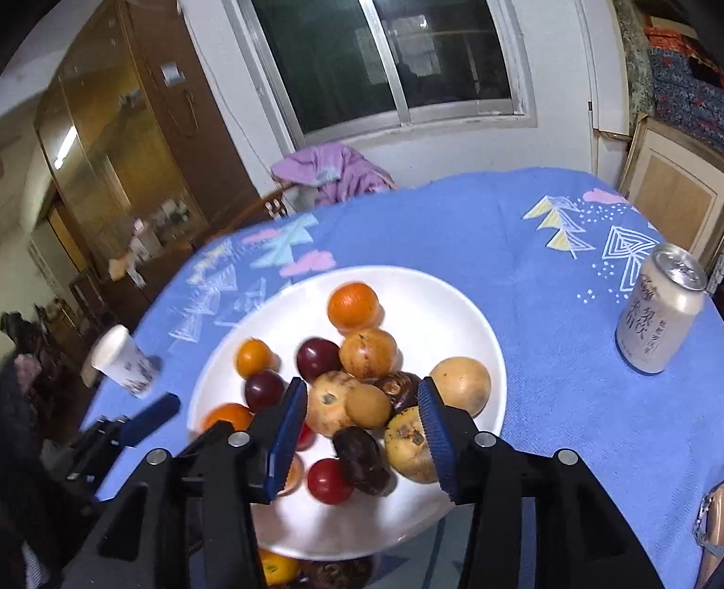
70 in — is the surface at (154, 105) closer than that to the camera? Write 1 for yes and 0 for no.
1

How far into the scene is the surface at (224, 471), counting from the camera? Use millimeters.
The camera is 58 mm from the surface at (224, 471).

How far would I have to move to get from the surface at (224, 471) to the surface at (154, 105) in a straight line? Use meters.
About 1.267 m, straight-line.

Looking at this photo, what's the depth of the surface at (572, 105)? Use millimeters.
Its depth is about 795 mm.

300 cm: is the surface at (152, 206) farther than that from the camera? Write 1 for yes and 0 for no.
0

